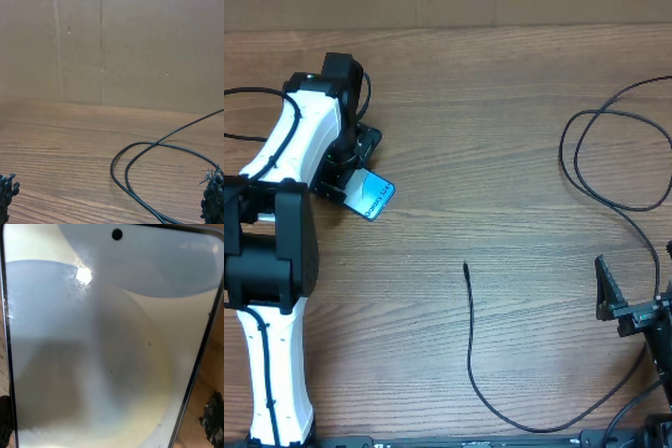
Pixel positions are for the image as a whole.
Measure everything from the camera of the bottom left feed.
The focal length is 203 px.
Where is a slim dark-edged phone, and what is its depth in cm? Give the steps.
Position in the image: (100, 348)
Edge pixels: (6, 335), (208, 335)
Apparent span = 208 - 6 = 202 px
Actual span ~ 8.6 cm
Distance = focal length * actual span / apparent span = 203 * 8.6 / 202 = 8.6 cm
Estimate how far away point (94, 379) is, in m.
0.091
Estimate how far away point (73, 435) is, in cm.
10.2
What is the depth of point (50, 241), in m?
0.072
